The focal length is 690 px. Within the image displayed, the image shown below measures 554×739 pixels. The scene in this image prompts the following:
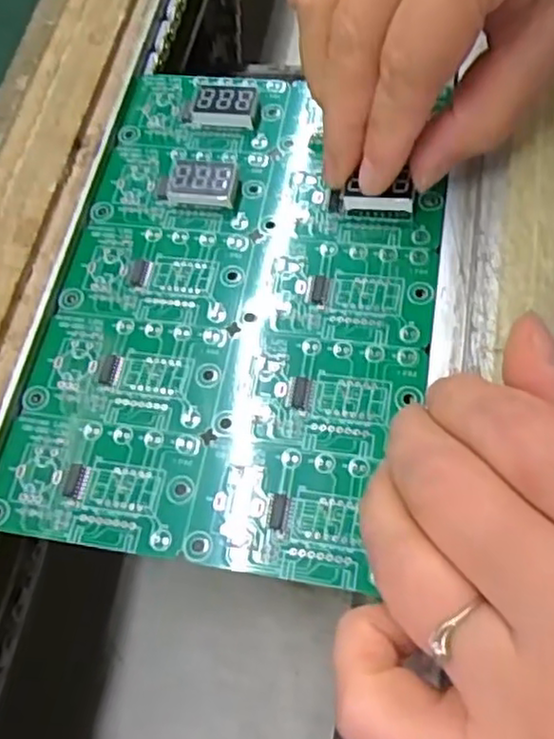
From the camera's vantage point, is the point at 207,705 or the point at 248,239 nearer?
the point at 248,239

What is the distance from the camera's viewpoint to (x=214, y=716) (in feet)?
0.926

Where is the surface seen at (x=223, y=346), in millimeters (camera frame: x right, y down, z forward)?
(-17, -7, 221)

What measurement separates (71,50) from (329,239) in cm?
13.8

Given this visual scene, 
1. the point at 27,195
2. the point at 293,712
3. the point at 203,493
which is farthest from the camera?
the point at 293,712

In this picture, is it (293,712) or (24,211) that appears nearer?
(24,211)

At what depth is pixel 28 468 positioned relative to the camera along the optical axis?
8.32 inches

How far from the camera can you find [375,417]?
0.667 ft

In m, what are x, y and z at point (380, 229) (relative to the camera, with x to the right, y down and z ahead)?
(0.035, -0.048, 0.232)

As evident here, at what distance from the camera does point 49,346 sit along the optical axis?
0.229m

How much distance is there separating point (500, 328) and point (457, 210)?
0.048 m

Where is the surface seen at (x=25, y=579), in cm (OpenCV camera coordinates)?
(-8.5, 7.1, 23.4)

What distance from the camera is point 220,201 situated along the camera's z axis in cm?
23.7

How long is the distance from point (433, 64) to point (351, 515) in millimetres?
126

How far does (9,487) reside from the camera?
210 mm

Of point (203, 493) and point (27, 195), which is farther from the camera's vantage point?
point (27, 195)

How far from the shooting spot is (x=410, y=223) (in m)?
0.231

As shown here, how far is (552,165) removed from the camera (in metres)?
0.220

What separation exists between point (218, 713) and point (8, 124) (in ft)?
0.807

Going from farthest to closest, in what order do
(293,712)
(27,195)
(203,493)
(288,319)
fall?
(293,712) → (27,195) → (288,319) → (203,493)

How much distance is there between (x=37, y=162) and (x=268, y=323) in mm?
108

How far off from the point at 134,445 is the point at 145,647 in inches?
5.14

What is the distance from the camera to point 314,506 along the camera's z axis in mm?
195
